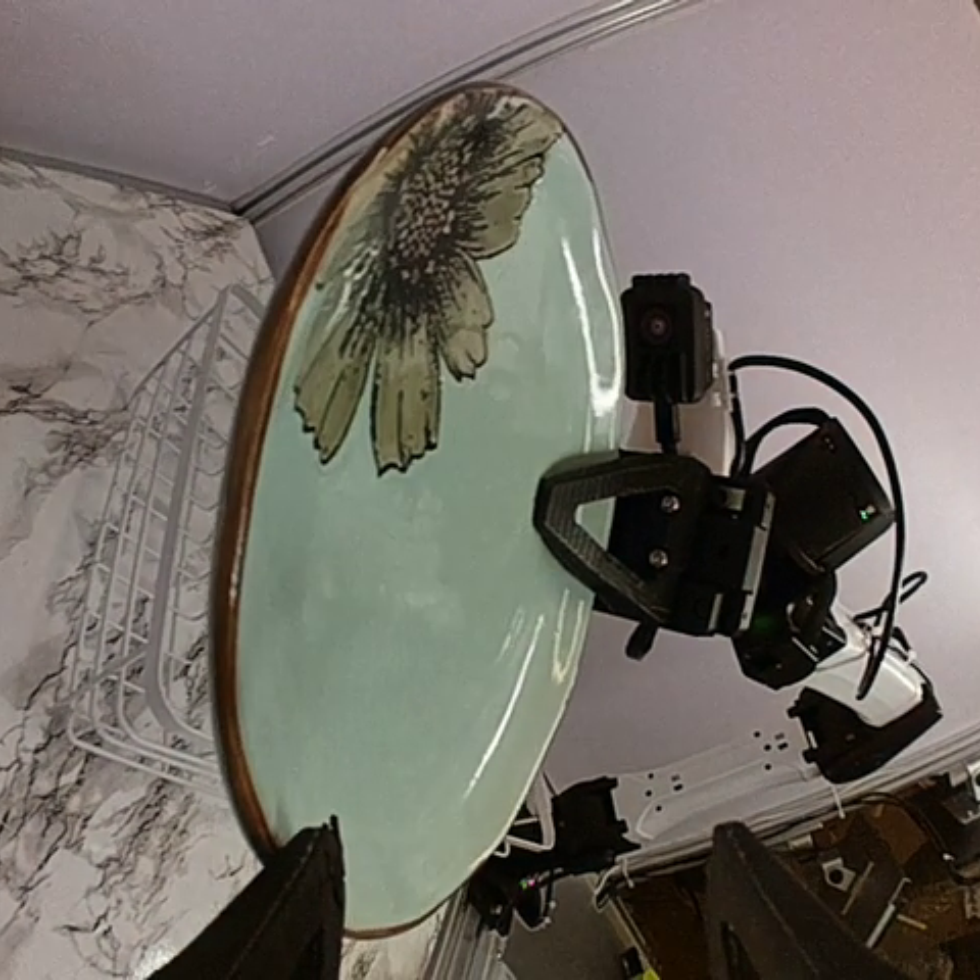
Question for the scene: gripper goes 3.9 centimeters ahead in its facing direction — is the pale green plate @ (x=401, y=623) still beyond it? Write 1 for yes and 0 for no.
1
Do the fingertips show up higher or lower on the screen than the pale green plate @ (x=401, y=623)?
lower
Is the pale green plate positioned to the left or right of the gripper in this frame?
left
